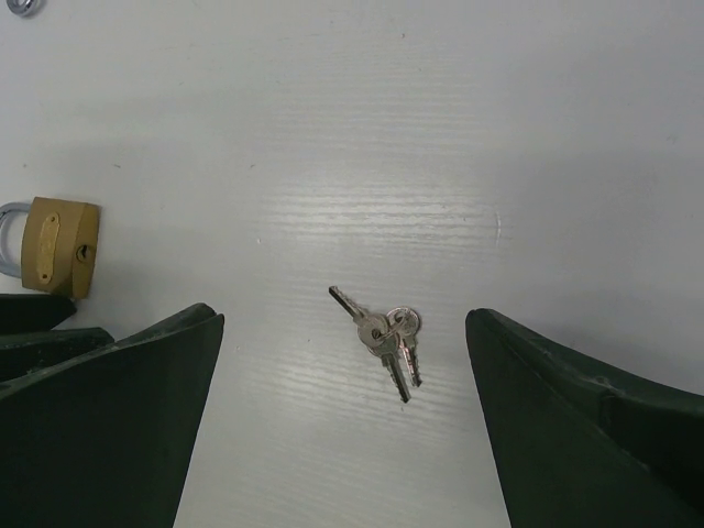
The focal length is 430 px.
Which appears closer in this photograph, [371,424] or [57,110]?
[371,424]

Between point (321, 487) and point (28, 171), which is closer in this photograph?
point (321, 487)

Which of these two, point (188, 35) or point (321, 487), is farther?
point (188, 35)

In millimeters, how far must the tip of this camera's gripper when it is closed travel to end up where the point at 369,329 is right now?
92

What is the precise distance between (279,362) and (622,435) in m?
0.211

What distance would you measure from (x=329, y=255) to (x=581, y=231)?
13.2cm

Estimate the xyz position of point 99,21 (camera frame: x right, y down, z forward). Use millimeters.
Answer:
(-181, -173, 309)

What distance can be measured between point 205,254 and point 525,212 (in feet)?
0.629

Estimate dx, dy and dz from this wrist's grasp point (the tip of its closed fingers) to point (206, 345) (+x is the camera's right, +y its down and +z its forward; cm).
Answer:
(-4.2, 0.8, -1.4)

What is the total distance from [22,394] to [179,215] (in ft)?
0.754

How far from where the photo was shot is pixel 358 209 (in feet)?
0.809

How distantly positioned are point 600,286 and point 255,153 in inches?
8.08

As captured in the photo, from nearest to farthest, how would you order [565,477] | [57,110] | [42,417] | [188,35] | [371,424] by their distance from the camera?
[42,417] → [565,477] → [371,424] → [188,35] → [57,110]

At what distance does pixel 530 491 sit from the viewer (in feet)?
0.328

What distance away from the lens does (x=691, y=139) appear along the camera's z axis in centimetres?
19.8

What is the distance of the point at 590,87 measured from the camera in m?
0.212

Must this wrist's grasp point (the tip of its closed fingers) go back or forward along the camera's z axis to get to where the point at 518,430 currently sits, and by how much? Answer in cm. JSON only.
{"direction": "back", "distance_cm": 4.2}

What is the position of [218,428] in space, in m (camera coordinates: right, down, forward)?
(-0.082, 0.106, 0.271)

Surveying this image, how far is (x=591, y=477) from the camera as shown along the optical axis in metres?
0.076

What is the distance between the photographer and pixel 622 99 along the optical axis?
8.17 inches

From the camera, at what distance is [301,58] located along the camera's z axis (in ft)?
0.853

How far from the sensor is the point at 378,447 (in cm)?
23.9

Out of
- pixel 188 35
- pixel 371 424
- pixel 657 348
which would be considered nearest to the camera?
pixel 657 348

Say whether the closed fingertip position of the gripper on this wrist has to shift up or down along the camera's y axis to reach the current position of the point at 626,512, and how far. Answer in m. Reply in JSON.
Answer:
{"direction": "down", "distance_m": 0.023}

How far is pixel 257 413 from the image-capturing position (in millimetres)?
262

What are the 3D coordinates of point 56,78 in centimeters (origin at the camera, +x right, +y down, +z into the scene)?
(-22.0, -13.7, 32.0)

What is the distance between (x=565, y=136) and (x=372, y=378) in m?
0.162
